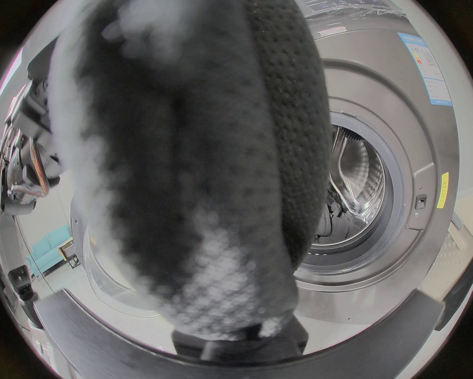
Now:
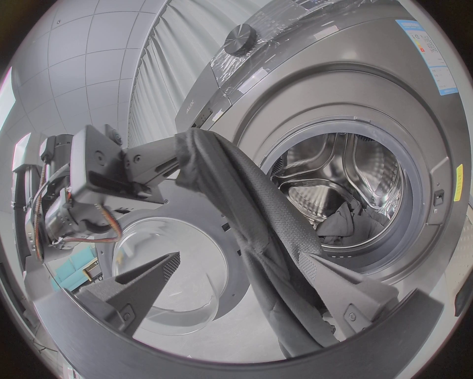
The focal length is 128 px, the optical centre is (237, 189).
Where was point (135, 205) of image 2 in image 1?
moved
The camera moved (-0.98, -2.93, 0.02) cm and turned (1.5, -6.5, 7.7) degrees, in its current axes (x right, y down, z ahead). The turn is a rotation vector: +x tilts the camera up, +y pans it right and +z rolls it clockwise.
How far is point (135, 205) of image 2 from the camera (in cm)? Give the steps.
In image 1: it moved, so can't triangulate
Depth by eye ≈ 9.8 cm
